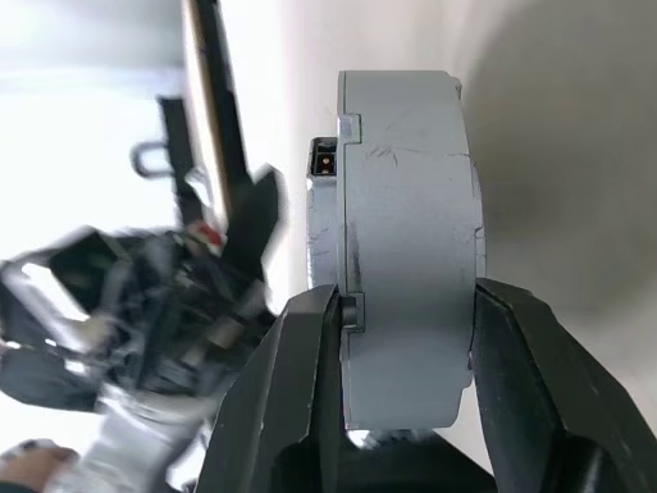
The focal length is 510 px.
The actual distance between the surface at (301,306) and the surface at (494,301) is close to 1.3 inches.
The camera sees the surface at (434,374) at a depth of 3.8 inches.
Between the surface at (236,233) and the surface at (528,461), the nearer to the camera turns out to be the surface at (528,461).
The range from the camera to the surface at (634,30) is 4.2 inches.
The surface at (434,374) lies at a distance from the surface at (634,30) of about 3.4 inches.
